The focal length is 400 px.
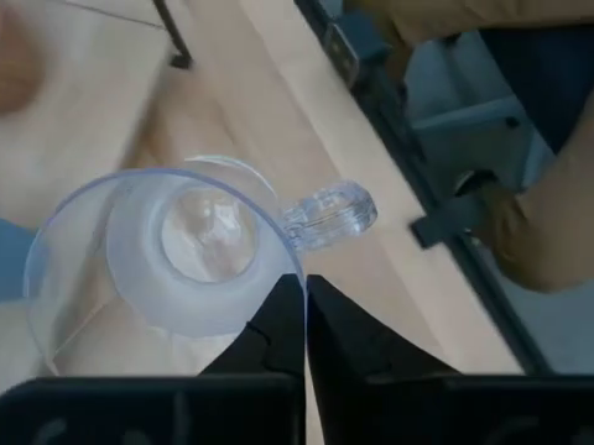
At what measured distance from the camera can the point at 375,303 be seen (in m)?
0.33

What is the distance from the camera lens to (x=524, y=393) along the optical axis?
37mm

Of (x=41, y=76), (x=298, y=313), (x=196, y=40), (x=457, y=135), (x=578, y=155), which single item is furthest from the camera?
(x=457, y=135)

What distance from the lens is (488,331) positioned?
1.049 ft

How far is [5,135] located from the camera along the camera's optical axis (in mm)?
317

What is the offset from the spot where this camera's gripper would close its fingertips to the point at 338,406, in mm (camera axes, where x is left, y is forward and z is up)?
(-6, -37, -13)

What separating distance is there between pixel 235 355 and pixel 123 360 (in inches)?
12.12

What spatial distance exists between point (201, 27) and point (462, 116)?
86.5cm

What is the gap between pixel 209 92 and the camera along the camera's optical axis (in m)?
0.36

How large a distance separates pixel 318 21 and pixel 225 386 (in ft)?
1.30

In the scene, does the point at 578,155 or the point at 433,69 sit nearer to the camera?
the point at 578,155

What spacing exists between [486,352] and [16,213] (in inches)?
15.22

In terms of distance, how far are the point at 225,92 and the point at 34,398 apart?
0.36 m

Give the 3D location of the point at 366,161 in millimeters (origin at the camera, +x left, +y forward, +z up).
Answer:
(-59, 348, 52)

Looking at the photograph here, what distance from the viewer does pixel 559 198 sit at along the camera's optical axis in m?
0.56

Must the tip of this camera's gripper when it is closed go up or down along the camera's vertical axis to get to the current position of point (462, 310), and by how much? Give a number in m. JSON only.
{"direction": "down", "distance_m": 0.049}

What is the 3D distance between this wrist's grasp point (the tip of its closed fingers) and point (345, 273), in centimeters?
22.6

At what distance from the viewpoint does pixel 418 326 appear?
1.056ft

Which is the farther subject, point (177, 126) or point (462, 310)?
point (177, 126)

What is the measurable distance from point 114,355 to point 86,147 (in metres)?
0.17

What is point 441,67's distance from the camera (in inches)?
45.77

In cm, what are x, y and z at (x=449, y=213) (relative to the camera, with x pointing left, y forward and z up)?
(-12.1, 32.9, 0.7)

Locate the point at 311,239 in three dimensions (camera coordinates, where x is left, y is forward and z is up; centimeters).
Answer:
(-0.5, 14.1, -0.6)

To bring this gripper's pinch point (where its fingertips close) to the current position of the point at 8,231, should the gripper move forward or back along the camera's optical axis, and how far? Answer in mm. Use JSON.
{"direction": "forward", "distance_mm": 142}

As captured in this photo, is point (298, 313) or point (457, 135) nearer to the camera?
point (298, 313)

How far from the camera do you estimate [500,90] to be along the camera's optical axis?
113.0cm

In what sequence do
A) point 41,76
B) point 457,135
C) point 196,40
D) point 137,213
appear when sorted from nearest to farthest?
point 137,213 → point 41,76 → point 196,40 → point 457,135
